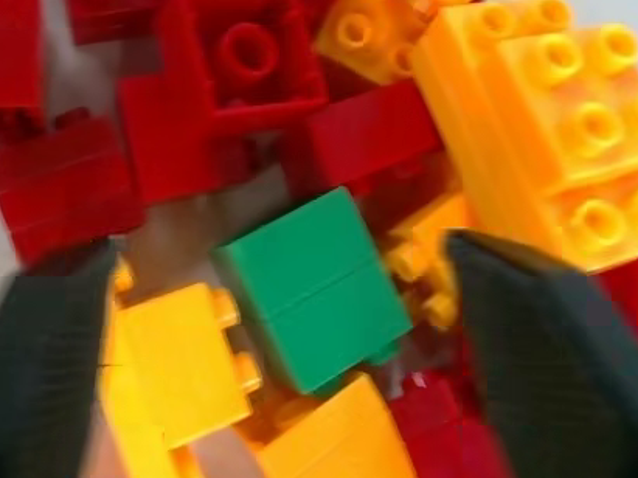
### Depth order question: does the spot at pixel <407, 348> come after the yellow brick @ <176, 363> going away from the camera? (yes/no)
yes

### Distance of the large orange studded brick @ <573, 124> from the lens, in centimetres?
around 12.0 centimetres

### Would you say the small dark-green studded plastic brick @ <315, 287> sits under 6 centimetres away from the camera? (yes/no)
no

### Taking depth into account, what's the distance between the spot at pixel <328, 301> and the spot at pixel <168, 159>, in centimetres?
around 4.6 centimetres

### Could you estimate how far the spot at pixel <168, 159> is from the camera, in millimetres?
around 132 millimetres

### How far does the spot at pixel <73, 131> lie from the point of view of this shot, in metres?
around 0.126 metres

